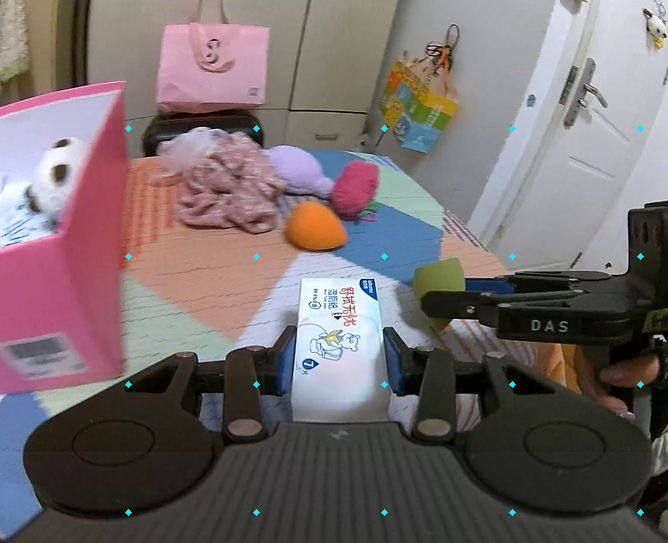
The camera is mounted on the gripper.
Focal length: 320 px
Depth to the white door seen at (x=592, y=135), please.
71.3 centimeters
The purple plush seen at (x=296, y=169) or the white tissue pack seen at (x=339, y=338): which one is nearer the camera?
the white tissue pack
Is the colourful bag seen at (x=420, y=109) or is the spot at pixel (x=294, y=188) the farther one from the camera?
the colourful bag seen at (x=420, y=109)
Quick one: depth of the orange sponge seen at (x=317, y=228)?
27.1 centimeters
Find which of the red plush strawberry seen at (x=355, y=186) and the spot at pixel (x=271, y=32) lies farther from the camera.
the spot at pixel (x=271, y=32)
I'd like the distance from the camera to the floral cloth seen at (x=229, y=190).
28.2 centimeters
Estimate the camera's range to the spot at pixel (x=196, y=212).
26.7 centimeters
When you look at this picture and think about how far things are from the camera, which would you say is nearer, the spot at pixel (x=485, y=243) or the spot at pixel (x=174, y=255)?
the spot at pixel (x=174, y=255)
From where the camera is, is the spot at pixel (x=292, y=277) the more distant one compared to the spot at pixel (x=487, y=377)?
yes
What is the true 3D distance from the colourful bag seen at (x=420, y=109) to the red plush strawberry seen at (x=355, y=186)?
64.5 centimeters
